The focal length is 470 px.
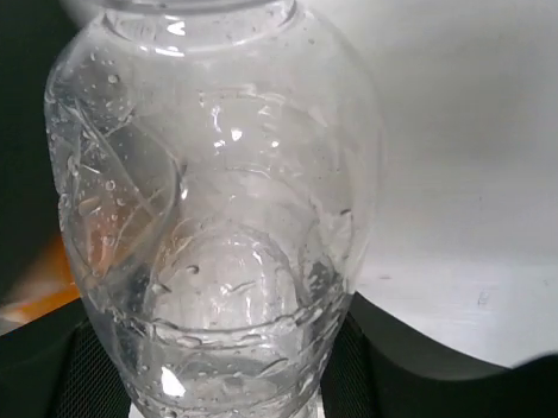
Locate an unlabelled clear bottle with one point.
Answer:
(215, 232)

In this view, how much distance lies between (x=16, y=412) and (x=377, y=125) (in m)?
0.176

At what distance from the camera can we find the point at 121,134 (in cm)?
18.7

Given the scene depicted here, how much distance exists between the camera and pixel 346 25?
18.8 centimetres

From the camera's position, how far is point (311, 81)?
18.2cm

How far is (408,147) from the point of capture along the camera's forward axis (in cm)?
21.4

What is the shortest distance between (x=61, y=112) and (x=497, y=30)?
0.174 metres

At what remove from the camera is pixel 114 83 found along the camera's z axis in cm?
18.7

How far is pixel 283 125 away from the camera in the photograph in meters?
0.187

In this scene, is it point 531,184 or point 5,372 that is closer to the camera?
point 5,372

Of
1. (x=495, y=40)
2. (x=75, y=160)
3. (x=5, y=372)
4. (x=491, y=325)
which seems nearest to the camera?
(x=5, y=372)

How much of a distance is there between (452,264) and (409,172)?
0.202ft

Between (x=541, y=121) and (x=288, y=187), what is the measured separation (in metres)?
0.103

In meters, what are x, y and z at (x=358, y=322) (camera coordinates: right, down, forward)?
(0.016, 0.023, 0.094)

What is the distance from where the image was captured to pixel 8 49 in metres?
0.181

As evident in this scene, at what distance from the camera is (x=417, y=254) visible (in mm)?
254

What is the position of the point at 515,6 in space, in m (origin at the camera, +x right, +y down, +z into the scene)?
(0.082, -0.070, 0.166)

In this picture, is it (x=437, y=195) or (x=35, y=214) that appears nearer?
(x=35, y=214)
